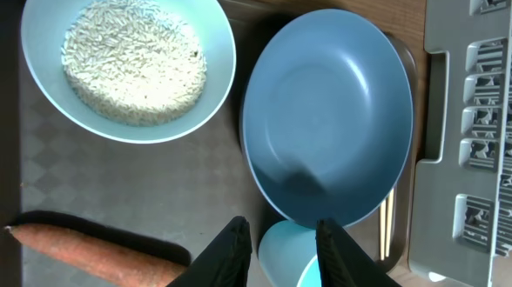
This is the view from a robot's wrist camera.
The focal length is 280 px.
Does moving the dishwasher rack at <484, 205> to the image centre require decreasing its x-coordinate?
[A] no [B] yes
Answer:
[B] yes
Turning the camera which way, right or left, would fail to move the dark brown serving tray at <165, 190> toward the centre of the frame?
[A] left [B] right
Answer:
[B] right
